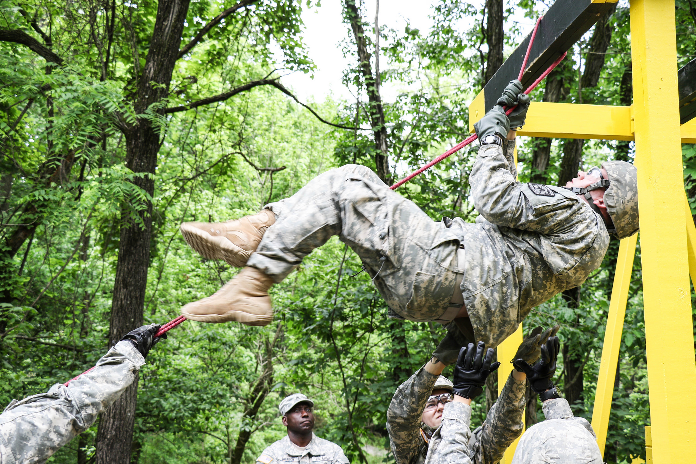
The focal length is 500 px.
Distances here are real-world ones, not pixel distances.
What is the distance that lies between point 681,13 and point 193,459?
1135 centimetres

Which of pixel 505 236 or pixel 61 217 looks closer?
pixel 505 236

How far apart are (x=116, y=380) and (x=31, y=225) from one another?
14.8ft

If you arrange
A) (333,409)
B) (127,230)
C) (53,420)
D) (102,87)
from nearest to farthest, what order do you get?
1. (53,420)
2. (102,87)
3. (127,230)
4. (333,409)

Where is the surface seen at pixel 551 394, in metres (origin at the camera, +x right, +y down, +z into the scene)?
(0.92, 0.74, 2.27)

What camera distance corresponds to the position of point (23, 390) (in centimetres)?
638

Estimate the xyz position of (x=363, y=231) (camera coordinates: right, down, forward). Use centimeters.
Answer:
(6, 0, 189)

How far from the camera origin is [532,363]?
2348 mm

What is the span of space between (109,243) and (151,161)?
270 centimetres

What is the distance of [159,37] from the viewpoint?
20.1 ft

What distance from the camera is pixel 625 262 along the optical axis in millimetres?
2838

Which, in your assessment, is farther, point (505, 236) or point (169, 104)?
point (169, 104)

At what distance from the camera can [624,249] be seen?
291 cm

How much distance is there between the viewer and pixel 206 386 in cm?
853

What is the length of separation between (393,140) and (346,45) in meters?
1.55

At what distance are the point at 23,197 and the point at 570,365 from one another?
7645 millimetres

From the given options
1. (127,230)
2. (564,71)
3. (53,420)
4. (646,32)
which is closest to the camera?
(646,32)

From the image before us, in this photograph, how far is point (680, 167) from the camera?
70.6 inches

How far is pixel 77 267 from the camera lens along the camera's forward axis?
305 inches

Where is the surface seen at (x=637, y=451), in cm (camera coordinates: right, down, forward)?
(333, 253, 575)

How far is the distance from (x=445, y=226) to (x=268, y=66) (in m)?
6.35

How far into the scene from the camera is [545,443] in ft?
6.24

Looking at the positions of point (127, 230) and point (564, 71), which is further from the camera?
point (564, 71)
